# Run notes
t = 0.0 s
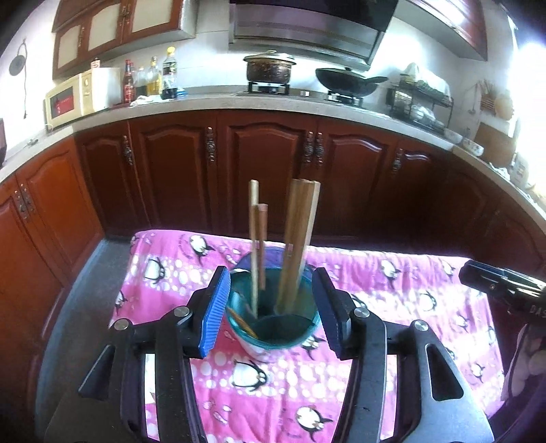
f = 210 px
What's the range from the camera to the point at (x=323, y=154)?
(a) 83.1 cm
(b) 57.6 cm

a

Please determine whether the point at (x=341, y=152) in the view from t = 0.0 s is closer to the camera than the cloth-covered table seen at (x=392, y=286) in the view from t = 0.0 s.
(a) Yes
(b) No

b

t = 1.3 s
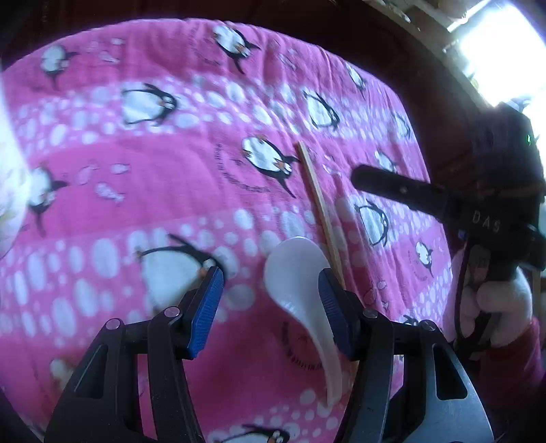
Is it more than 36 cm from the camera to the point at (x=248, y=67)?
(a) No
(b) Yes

a

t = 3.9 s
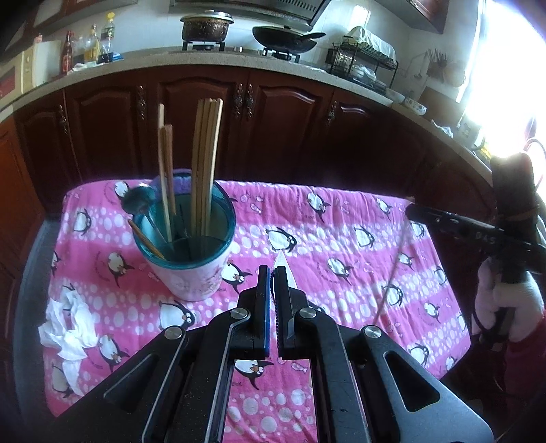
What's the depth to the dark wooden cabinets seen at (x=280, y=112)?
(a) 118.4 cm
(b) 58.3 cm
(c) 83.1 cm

c

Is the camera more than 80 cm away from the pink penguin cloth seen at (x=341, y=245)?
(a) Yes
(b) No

b

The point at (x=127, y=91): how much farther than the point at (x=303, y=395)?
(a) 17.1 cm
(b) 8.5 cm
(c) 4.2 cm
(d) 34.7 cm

d

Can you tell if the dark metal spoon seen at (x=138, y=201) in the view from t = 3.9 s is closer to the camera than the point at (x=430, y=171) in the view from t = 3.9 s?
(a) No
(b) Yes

b

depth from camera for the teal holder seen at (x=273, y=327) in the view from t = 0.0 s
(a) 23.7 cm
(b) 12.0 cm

a

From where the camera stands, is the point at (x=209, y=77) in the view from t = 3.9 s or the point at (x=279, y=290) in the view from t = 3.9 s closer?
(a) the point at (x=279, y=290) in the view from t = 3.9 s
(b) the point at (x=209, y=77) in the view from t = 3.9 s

a

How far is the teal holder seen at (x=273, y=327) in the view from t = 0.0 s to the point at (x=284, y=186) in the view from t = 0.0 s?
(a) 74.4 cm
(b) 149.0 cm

a

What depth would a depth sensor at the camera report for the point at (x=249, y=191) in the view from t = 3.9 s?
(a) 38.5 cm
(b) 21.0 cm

a

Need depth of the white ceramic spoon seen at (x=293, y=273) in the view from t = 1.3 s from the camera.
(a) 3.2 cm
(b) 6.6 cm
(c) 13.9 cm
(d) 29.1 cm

c

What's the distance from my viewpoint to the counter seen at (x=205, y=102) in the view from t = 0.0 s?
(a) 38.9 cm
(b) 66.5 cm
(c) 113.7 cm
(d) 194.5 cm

b

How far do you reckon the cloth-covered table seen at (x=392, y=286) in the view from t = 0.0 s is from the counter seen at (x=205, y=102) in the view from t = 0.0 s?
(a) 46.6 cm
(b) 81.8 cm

b

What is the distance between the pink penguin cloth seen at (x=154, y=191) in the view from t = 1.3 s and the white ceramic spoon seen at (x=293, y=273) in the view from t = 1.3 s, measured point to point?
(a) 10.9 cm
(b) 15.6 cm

a

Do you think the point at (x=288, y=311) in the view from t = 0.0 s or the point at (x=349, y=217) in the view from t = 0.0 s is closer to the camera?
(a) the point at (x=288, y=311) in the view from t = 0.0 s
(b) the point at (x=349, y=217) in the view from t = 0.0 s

a

